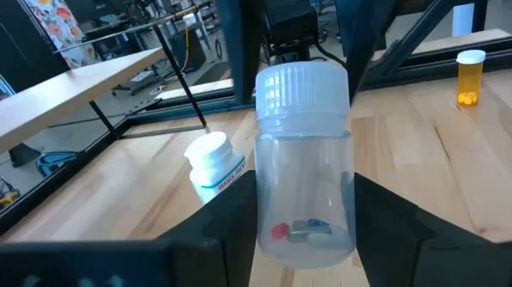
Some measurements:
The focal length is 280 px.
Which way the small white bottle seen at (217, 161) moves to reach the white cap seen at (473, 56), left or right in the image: right.
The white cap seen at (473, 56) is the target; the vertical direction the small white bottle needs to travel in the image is up.
